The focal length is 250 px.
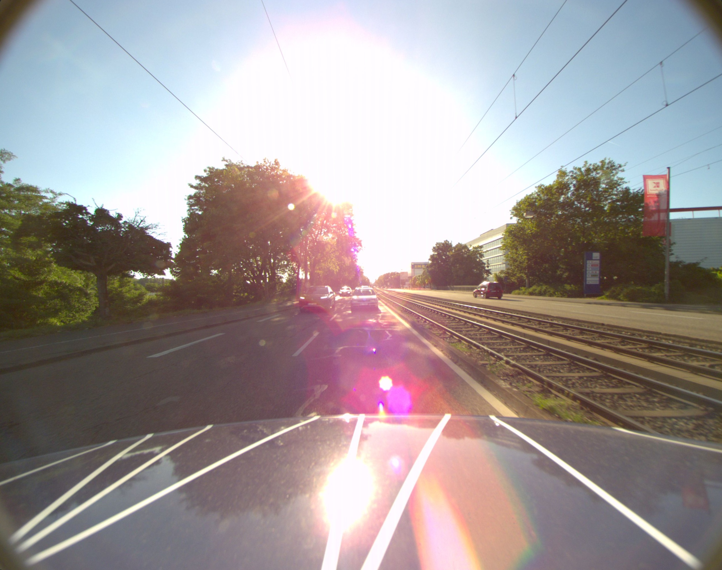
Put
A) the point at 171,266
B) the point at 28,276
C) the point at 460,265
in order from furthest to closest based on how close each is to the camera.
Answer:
the point at 460,265 → the point at 28,276 → the point at 171,266

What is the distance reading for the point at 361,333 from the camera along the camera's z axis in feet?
29.0

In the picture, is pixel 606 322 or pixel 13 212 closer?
pixel 606 322

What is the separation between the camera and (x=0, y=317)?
1607 centimetres

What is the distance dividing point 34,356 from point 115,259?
4.92 metres

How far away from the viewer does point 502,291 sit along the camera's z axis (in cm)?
2607

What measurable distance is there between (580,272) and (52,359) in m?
40.5

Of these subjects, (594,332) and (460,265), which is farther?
(460,265)

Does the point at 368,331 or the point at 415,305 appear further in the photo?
the point at 415,305

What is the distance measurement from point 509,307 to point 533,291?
1762 centimetres

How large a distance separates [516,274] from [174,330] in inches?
1683

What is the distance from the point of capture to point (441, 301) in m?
26.0

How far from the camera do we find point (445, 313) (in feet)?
49.3

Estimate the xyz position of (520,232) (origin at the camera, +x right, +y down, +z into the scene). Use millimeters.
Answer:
(17916, -6254, 28783)

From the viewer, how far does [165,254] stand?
12636mm

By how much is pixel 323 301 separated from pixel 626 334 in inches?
503

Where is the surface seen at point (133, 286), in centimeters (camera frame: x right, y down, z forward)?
(-5365, -27, 5938)

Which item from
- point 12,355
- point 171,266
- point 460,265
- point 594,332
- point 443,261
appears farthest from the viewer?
point 443,261

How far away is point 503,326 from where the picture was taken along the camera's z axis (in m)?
10.5

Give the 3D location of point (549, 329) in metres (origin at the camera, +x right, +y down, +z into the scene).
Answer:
(7.23, 1.62, 9.81)

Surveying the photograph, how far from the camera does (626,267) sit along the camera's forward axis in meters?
26.2

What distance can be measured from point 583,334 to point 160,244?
17.0 metres

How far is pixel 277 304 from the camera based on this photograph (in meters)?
21.6
